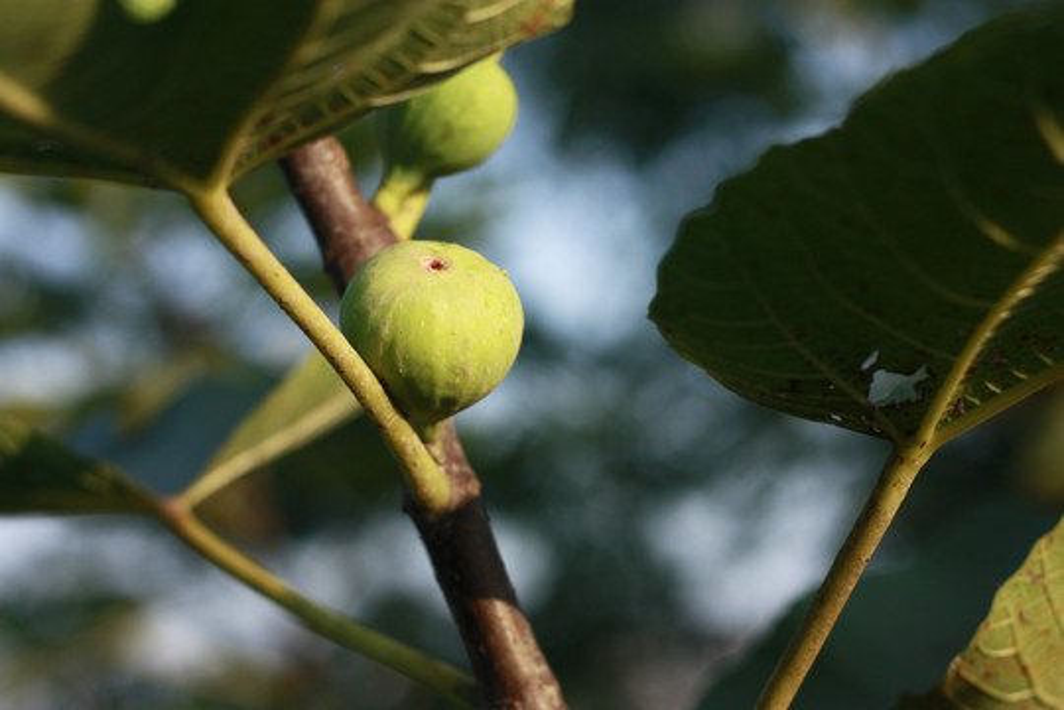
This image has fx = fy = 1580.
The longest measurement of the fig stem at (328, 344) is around 8.1 cm.
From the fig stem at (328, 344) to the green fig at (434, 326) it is 3.2 cm.
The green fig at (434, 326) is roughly 4.0 cm across.
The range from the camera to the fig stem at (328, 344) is 32.7 cm.
